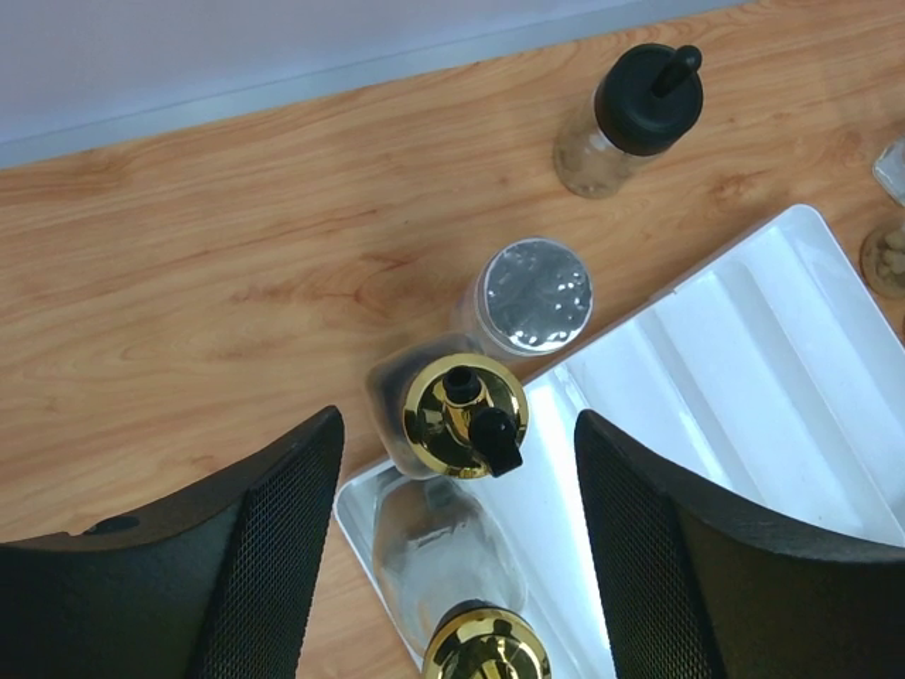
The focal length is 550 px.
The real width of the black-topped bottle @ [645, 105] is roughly 6cm.
